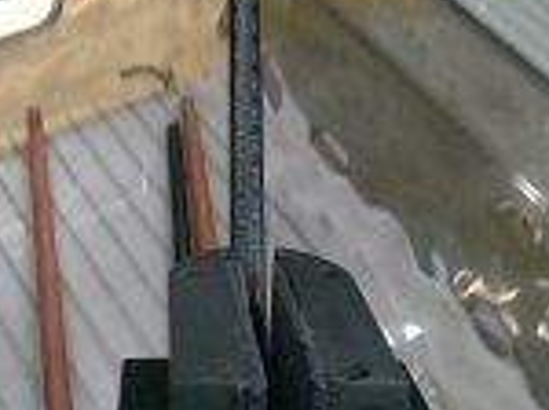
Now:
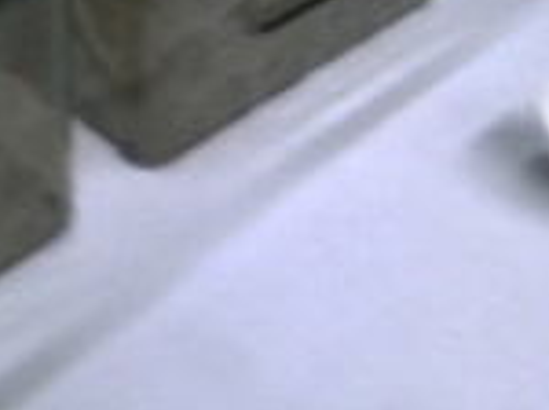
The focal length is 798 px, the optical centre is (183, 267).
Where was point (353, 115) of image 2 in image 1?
out of view
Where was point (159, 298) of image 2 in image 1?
out of view
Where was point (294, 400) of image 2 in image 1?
out of view
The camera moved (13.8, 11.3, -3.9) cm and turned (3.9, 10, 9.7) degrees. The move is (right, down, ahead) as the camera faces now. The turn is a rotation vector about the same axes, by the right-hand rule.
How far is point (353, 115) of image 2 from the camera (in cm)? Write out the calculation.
In image 1: out of view, so can't triangulate
Depth ≈ 25.4 cm
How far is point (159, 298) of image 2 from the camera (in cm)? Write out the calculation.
In image 1: out of view, so can't triangulate
Depth ≈ 20.4 cm
